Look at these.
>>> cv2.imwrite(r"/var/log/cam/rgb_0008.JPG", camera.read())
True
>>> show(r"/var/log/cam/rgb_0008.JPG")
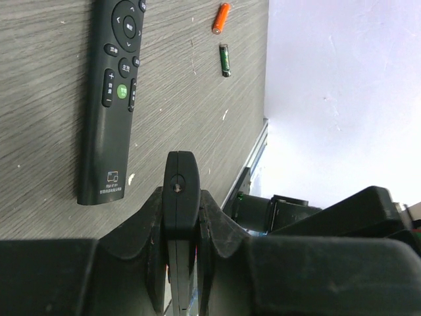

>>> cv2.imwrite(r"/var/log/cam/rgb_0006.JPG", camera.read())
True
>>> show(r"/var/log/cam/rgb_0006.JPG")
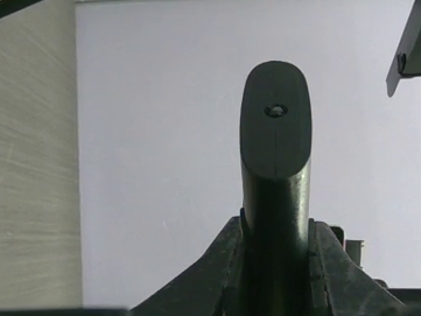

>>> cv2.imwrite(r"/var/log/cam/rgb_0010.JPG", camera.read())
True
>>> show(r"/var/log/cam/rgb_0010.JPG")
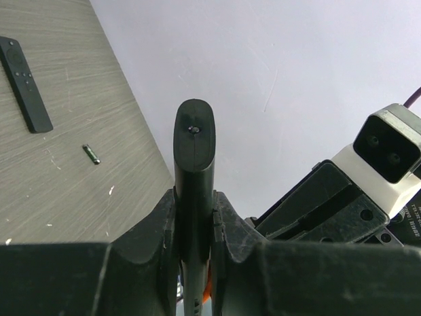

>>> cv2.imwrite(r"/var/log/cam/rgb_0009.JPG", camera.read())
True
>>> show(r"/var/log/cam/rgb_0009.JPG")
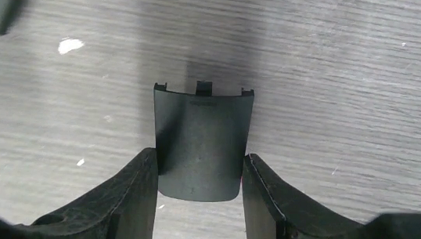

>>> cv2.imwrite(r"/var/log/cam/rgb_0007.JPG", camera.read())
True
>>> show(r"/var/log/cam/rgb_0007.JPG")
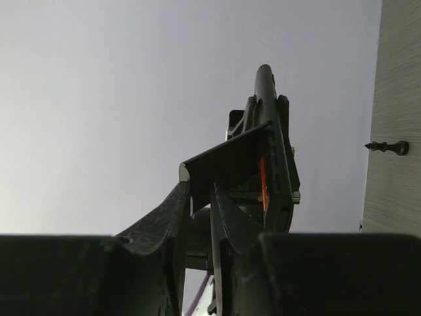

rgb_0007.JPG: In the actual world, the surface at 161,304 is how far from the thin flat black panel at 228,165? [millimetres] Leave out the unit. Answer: 101
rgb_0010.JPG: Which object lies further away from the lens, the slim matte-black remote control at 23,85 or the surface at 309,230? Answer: slim matte-black remote control at 23,85
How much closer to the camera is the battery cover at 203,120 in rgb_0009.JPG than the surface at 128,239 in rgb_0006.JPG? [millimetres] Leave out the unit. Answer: 734
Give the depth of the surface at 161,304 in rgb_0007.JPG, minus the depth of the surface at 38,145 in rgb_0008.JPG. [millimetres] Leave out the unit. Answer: -72
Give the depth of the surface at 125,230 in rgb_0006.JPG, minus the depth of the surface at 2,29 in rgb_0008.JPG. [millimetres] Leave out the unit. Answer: 753
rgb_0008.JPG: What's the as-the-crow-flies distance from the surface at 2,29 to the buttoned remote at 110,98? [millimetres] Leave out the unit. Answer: 63
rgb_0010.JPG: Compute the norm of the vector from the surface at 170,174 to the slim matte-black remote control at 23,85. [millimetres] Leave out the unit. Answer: 485
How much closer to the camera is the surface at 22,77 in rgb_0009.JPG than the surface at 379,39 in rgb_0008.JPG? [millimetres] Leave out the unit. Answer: 428
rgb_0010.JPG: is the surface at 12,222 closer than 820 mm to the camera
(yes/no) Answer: Yes.
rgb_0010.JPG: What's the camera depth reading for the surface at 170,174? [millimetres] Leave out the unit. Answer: 856
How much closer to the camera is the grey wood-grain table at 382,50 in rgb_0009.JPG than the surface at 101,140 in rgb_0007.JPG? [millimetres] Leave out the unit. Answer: 576
